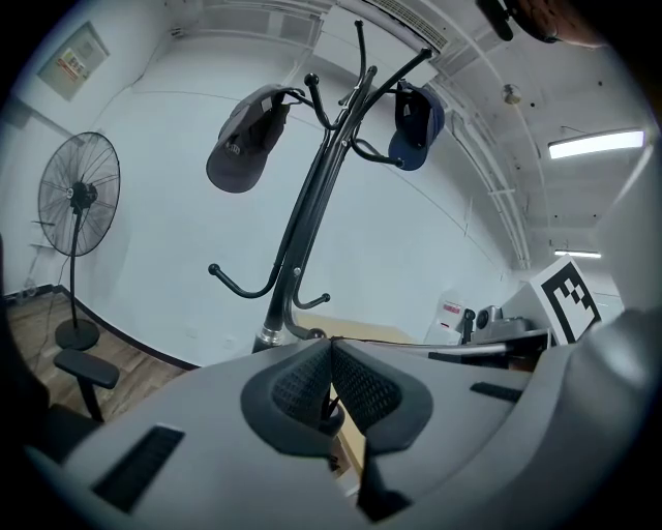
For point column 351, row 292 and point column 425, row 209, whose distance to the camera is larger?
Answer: Point column 425, row 209.
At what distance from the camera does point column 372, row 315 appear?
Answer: Looks like 4.6 feet.
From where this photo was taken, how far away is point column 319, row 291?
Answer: Estimated at 3.9 feet.
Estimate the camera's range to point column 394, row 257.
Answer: 4.6 feet, roughly.
